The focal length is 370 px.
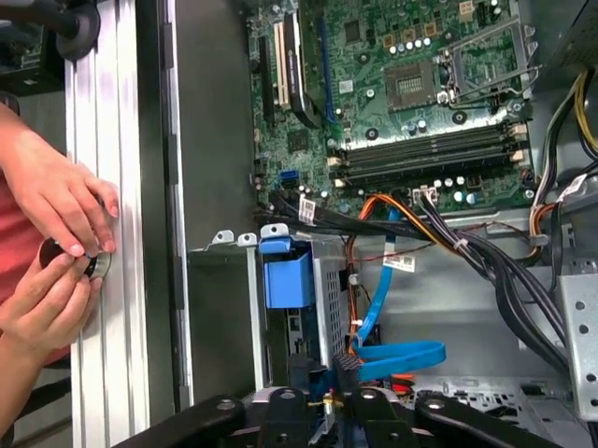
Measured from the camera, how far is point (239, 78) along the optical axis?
0.37 m

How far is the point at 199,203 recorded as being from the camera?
253 mm

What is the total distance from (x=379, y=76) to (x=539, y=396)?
0.30 metres

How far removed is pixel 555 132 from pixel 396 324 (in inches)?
8.04

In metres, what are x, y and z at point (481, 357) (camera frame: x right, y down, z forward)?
(0.157, 0.110, 0.313)

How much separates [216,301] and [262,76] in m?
0.23

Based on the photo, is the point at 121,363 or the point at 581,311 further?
the point at 121,363

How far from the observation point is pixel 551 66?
0.876 ft

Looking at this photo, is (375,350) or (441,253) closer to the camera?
(375,350)

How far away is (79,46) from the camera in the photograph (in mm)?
499

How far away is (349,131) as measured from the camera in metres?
0.35

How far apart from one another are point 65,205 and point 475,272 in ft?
1.40

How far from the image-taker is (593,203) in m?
0.19

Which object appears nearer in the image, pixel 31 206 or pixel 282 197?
pixel 282 197

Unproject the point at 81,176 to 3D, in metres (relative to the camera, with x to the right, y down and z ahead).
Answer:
(-0.257, -0.061, 0.440)

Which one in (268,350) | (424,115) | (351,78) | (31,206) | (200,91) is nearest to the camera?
(268,350)

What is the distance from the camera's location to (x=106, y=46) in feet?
1.63

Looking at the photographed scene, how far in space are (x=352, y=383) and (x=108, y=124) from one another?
0.48 metres

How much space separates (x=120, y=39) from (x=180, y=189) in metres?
0.38

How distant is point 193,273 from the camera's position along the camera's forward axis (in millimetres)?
261

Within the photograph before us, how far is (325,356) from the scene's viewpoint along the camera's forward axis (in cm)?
21.1

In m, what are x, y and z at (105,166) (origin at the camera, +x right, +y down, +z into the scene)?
(-0.250, -0.081, 0.482)

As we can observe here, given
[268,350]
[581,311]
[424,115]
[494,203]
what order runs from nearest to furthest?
1. [581,311]
2. [268,350]
3. [494,203]
4. [424,115]
